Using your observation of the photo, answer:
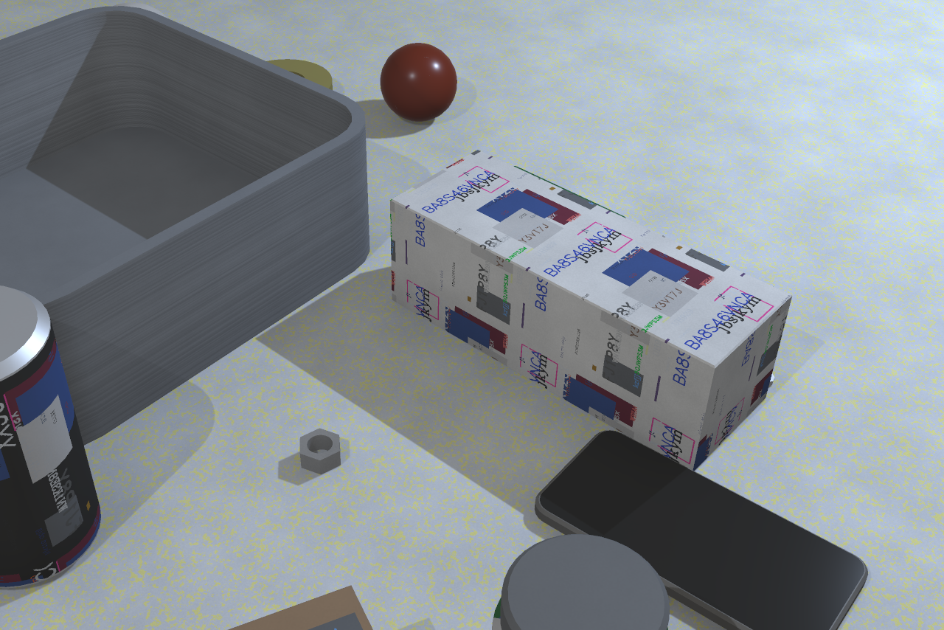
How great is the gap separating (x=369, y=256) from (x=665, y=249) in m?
0.195

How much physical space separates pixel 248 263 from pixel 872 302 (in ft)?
1.192

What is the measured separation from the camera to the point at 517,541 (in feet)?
1.710

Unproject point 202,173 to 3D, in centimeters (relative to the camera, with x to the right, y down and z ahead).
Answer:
(-18.0, -9.4, 75.5)

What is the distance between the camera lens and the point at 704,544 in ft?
1.681

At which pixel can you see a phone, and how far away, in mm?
[703,538], 515 mm

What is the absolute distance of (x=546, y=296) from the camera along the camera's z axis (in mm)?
567

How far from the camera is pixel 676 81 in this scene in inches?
34.83

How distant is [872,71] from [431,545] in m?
0.599

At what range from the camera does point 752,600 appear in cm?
48.9

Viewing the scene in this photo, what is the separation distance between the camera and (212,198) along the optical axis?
2.402 feet

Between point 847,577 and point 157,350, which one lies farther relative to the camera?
point 157,350

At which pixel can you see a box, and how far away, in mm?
(588,304), 550 mm

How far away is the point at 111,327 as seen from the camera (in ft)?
1.774

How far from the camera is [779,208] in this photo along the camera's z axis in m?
0.747

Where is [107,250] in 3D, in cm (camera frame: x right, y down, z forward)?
(-22.1, -3.9, 68.4)

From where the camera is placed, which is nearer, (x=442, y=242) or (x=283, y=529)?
(x=283, y=529)

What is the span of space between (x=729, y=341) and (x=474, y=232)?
0.480 feet

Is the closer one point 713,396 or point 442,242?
point 713,396
